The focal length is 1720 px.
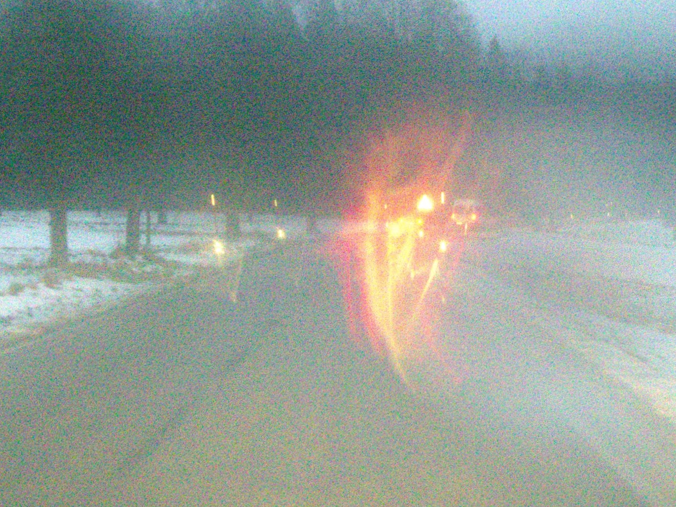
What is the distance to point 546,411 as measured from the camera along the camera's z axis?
13630 millimetres

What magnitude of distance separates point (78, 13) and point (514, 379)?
86.7ft

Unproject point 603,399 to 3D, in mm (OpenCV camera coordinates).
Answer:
(2263, 1236, 14625)

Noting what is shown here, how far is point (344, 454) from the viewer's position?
11.3 m

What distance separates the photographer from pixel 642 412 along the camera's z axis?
44.8 ft

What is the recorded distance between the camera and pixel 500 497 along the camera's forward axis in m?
9.61

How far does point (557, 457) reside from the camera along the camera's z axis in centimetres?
1098

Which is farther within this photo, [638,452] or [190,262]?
[190,262]

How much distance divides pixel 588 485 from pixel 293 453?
2.19 m

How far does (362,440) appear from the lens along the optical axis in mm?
11972

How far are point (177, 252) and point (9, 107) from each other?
1255cm

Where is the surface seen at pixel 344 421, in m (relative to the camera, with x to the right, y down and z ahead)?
(0.05, 1.25, 12.93)

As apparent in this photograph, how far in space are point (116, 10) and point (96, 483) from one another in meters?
33.3

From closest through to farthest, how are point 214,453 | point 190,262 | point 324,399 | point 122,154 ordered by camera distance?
point 214,453 → point 324,399 → point 122,154 → point 190,262

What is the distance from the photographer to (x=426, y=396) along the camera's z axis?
48.2ft

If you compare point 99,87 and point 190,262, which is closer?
point 99,87

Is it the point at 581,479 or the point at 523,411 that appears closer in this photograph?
the point at 581,479

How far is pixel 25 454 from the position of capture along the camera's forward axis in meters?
11.3

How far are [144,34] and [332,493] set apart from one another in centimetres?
4349

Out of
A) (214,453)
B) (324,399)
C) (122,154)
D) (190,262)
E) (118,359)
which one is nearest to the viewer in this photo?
(214,453)

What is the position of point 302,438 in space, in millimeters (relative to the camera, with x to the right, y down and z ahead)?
(-243, 1276, 11953)

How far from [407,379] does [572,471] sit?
18.7 ft

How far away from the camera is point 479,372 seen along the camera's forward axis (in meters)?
16.4
